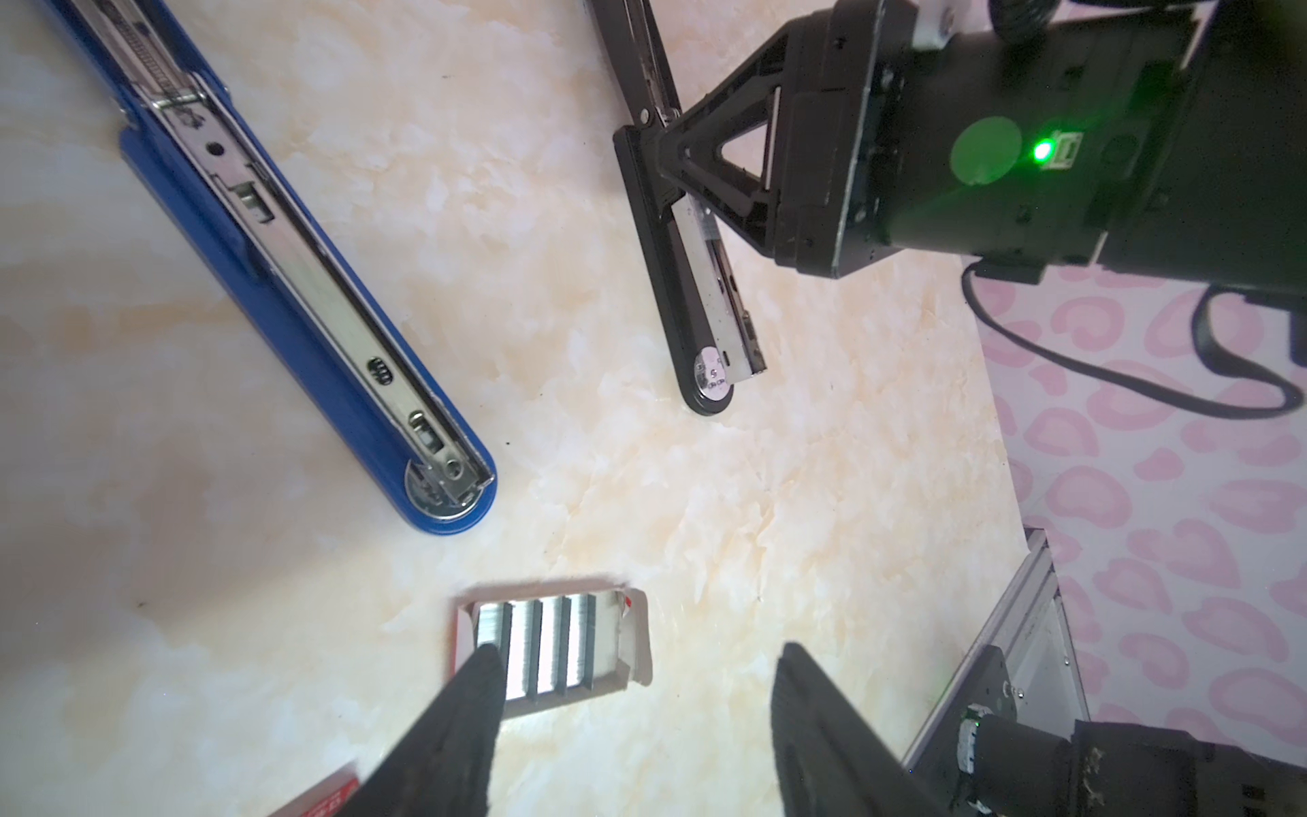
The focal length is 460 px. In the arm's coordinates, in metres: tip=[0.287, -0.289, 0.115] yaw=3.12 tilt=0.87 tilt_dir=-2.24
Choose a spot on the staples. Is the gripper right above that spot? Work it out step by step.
Staples: at (538, 650)
Spot straight below the gripper: (474, 593)
Gap right in the picture ≈ 0.027 m
Gap up in the picture ≈ -0.023 m
Picture right, in the arm's axes = (cos(yaw), sin(yaw)) = (cos(3.12), sin(3.12)) = (-1.000, 0.022)
Picture up, in the arm's axes = (-sin(yaw), cos(yaw)) = (-0.022, -1.000)
Move = gap right · picture right + gap up · picture up = 0.027 · (-1.000, 0.022) + (-0.023) · (-0.022, -1.000) = (-0.026, 0.024) m
New position = tip + move = (0.287, -0.289) + (-0.026, 0.024) = (0.261, -0.265) m
Distance to move = √((-0.026)² + 0.024²) = 0.035 m
Lined up (within 0.02 m)? 0.035 ≥ 0.02, so no
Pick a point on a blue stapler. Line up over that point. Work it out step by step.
Blue stapler: at (318, 304)
Spot straight below the gripper: (474, 593)
Gap right in the picture ≈ -0.060 m
Gap up in the picture ≈ 0.088 m
Picture right, in the arm's axes = (cos(yaw), sin(yaw)) = (cos(3.12), sin(3.12)) = (-1.000, 0.022)
Picture up, in the arm's axes = (-sin(yaw), cos(yaw)) = (-0.022, -1.000)
Move = gap right · picture right + gap up · picture up = -0.060 · (-1.000, 0.022) + 0.088 · (-0.022, -1.000) = (0.058, -0.089) m
New position = tip + move = (0.287, -0.289) + (0.058, -0.089) = (0.345, -0.378) m
Distance to move = √(0.058² + (-0.089)²) = 0.106 m
Lined up to begin with (within 0.02 m)? 0.106 ≥ 0.02, so no
